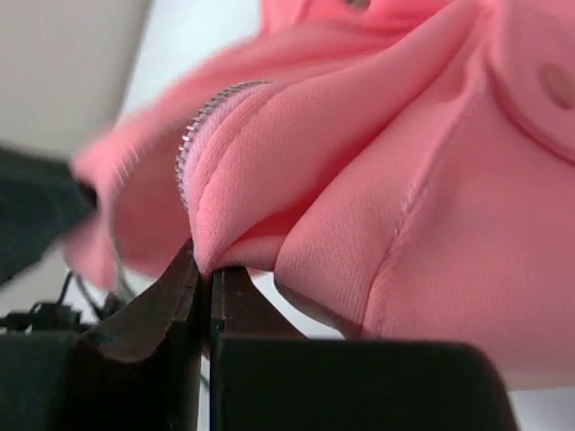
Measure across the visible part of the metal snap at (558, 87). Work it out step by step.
True size ≈ 1.9 cm
Edges: (547, 64), (569, 109)
Apparent size = √((569 - 547)² + (109 - 64)²) = 50 px
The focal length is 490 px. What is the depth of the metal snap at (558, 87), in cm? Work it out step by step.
Depth = focal length · true size / apparent size = 490 · 1.9 / 50 = 18.6 cm
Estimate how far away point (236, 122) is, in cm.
12.4
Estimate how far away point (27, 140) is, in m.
0.75
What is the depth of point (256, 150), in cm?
12.1
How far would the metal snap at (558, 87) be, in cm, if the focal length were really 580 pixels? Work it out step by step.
Depth = focal length · true size / apparent size = 580 · 1.9 / 50 = 22.0 cm
